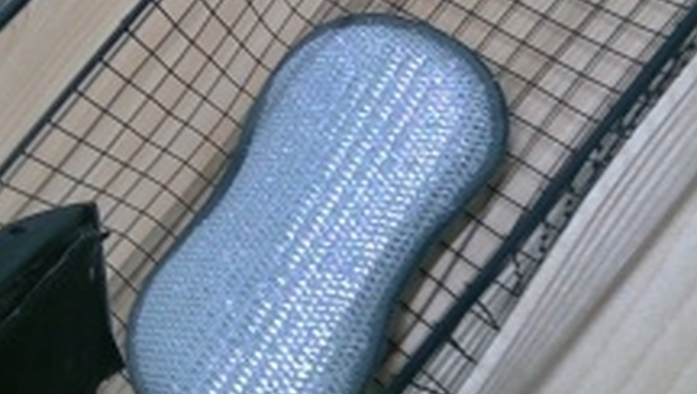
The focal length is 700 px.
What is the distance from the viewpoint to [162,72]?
12.43 inches

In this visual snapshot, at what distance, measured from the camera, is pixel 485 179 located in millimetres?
242

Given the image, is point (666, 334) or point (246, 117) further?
point (246, 117)

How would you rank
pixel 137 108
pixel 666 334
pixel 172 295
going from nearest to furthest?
pixel 666 334 → pixel 172 295 → pixel 137 108

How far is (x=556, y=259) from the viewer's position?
23.4 cm

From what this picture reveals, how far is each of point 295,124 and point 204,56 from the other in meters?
0.072

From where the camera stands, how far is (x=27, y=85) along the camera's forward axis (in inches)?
13.51

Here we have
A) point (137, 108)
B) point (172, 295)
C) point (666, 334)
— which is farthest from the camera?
point (137, 108)

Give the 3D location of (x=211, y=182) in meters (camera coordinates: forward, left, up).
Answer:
(0.289, 0.057, 0.006)

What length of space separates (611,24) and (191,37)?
0.178 metres

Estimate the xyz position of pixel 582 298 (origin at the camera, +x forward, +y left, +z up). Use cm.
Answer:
(22.8, -7.6, -3.3)

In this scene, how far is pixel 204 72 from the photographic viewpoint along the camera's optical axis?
308mm

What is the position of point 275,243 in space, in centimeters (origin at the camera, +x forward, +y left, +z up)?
(25.3, 2.6, -1.7)

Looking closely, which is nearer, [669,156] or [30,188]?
[669,156]

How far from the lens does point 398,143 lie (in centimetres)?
25.0

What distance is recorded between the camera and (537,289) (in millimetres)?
233

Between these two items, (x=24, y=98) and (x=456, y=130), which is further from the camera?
(x=24, y=98)

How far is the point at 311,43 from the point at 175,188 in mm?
84

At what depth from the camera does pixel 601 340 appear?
0.222 meters

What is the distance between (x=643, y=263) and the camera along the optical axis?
22.5cm

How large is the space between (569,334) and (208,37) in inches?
7.82

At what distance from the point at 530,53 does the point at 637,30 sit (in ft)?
0.123

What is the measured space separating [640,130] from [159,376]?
0.190m
